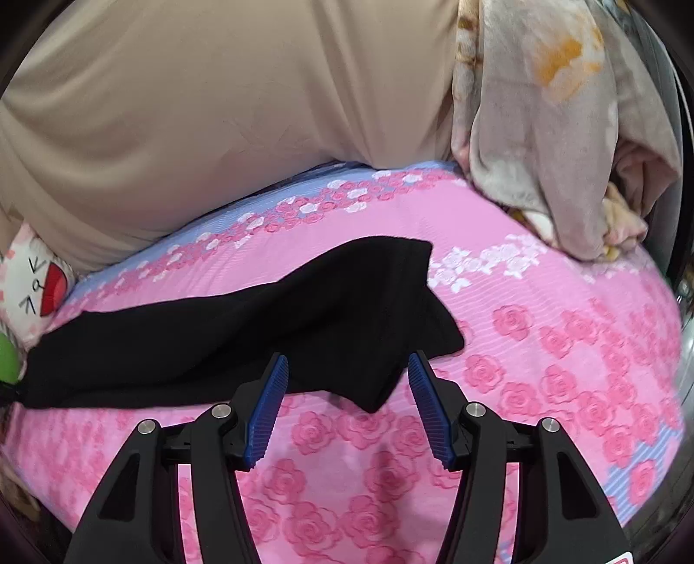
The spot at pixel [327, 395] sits 18.8 cm from the camera.
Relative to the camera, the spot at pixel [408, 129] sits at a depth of 44.8 cm.
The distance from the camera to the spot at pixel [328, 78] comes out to 36.8 cm.
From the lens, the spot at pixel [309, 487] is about 13.4 cm away.
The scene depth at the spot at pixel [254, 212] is 51.2 cm.
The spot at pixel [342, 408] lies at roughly 17.8 cm from the camera.
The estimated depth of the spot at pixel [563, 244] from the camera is 30.1 cm.
